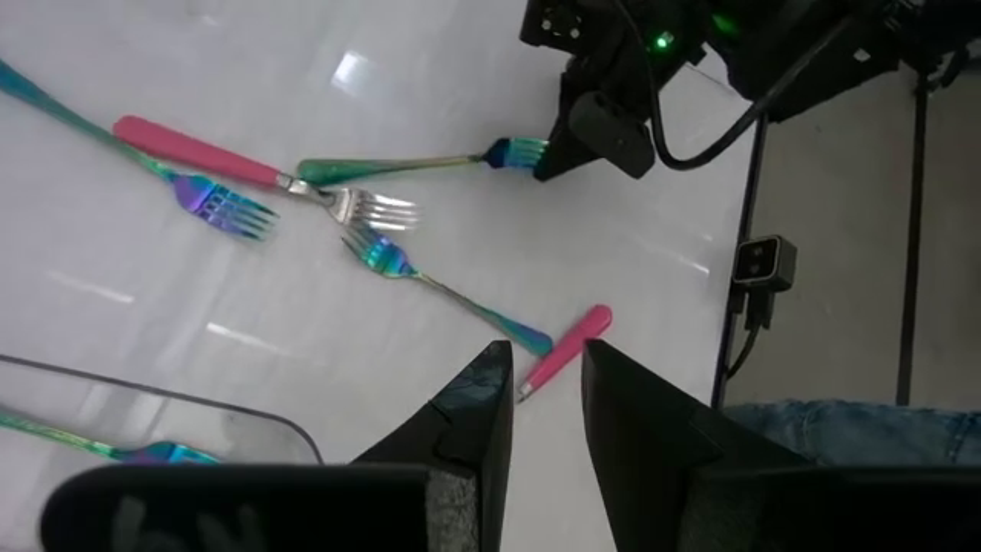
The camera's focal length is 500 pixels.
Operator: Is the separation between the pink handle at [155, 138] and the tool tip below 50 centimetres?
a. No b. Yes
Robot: b.
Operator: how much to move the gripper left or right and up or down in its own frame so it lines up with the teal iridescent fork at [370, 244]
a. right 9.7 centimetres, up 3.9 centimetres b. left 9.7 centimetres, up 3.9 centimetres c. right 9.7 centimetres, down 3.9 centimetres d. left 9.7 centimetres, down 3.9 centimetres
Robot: d.
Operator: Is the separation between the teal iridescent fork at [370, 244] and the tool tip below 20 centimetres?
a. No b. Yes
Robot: a.
